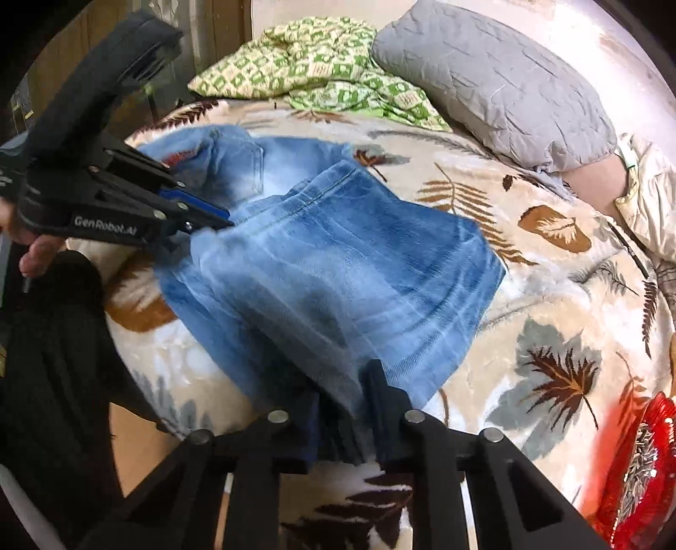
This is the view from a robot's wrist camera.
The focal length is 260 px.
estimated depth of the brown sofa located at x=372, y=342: no brown sofa in this image
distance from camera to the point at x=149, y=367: 157 millimeters
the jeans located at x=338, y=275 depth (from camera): 145 millimeters
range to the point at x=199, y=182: 206 millimeters
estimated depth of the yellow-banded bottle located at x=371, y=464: yellow-banded bottle not visible
